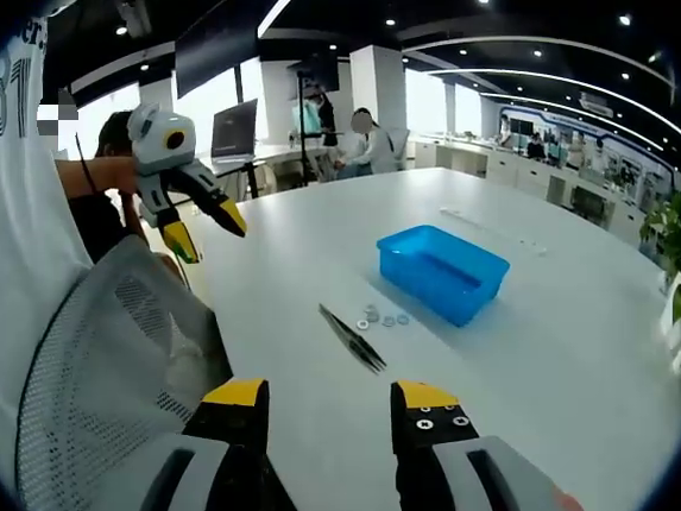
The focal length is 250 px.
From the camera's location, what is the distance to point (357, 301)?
1.076 feet

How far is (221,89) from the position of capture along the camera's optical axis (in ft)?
9.422

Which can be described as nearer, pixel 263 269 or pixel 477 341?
pixel 477 341

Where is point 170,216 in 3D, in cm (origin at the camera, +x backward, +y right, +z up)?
(-21.5, -17.4, 4.2)

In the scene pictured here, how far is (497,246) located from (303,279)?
15.31 inches

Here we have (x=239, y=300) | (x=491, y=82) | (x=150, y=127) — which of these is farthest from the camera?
(x=491, y=82)

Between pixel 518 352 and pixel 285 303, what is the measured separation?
305mm

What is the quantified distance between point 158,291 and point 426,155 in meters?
3.459

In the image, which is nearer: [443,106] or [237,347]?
[237,347]

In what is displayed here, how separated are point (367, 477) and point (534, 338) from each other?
25.6 cm

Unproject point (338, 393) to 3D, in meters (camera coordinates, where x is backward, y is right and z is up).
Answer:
(-0.209, -0.002, -0.128)

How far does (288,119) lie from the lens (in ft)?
12.364

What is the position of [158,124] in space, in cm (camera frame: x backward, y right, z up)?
(-19.3, -19.5, 14.7)

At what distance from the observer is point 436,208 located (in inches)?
25.30

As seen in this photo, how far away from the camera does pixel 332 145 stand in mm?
2397

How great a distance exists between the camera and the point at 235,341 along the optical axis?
0.878 feet

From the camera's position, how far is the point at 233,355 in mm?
248

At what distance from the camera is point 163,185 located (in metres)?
0.230

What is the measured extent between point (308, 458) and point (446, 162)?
3.445 meters

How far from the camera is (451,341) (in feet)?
0.839

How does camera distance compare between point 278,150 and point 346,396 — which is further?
point 278,150

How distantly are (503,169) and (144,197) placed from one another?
9.595 feet

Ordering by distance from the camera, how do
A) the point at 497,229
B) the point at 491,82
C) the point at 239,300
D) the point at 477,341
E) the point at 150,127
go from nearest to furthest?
the point at 150,127 < the point at 477,341 < the point at 239,300 < the point at 497,229 < the point at 491,82
